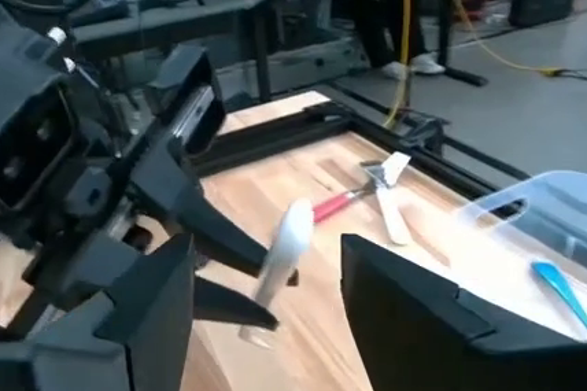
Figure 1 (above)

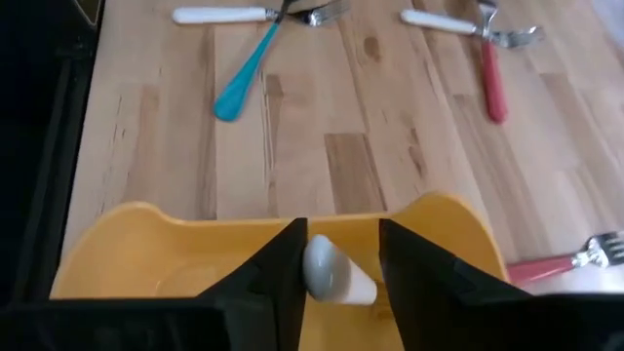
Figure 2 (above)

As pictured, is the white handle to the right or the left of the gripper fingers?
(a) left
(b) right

(a) left

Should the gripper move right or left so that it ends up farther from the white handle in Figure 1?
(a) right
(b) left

(b) left

